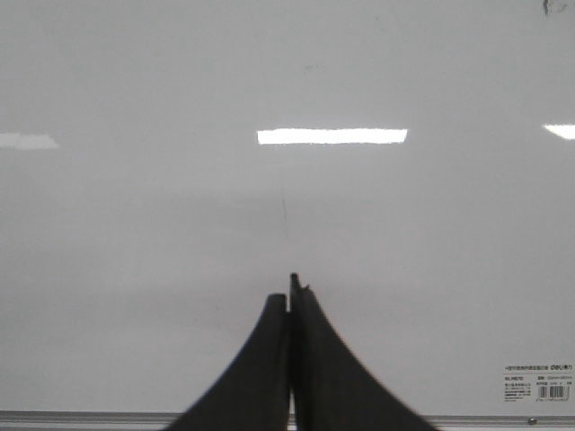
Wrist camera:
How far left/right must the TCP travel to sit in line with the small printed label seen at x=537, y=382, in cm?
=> 18.3 centimetres to the right, roughly.
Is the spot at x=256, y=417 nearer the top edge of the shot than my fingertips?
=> No.
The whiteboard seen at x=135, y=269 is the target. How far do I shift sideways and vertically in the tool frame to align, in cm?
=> Move the gripper 11.2 centimetres to the left and 8.5 centimetres down.
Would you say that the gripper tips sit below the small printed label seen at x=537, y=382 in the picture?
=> No.
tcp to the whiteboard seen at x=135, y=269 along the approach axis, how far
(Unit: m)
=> The whiteboard seen at x=135, y=269: 0.185 metres.
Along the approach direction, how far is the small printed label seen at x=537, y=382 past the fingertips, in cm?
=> Roughly 16.6 centimetres.
